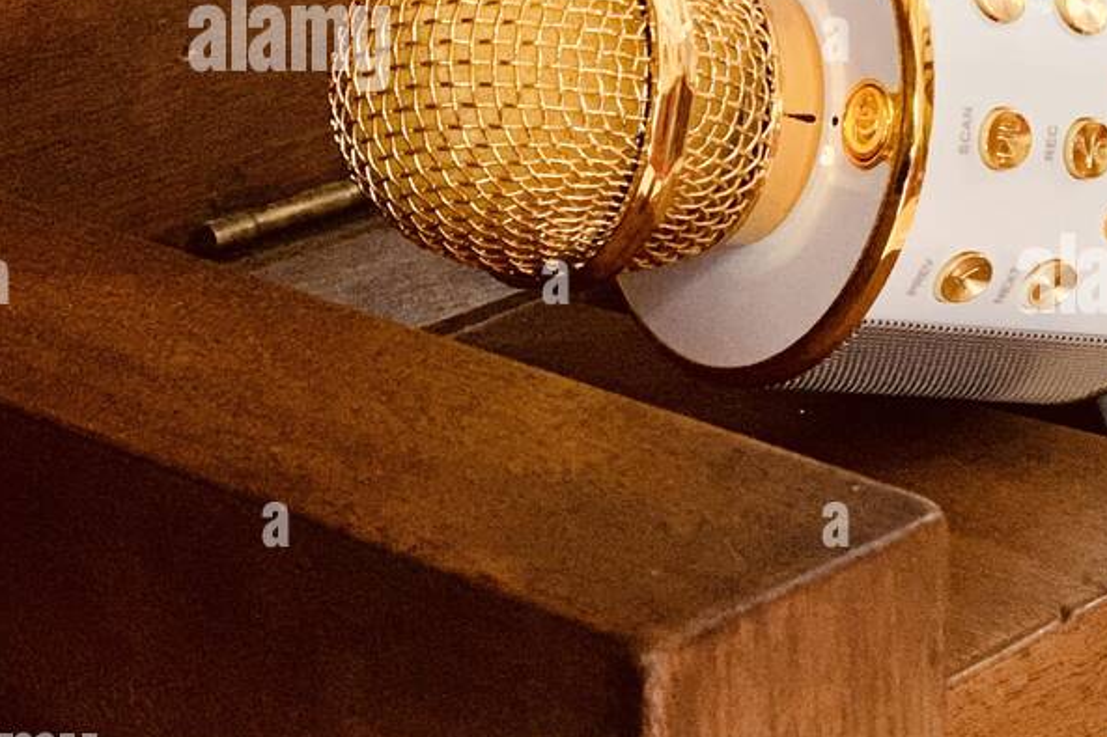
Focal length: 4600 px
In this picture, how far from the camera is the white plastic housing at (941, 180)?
About 640 mm
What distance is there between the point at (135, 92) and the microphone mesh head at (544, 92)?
About 133 mm
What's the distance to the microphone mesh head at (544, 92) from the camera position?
About 605 mm
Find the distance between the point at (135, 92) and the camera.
About 714 mm
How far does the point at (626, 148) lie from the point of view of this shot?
About 610 mm
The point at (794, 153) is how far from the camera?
About 646 mm
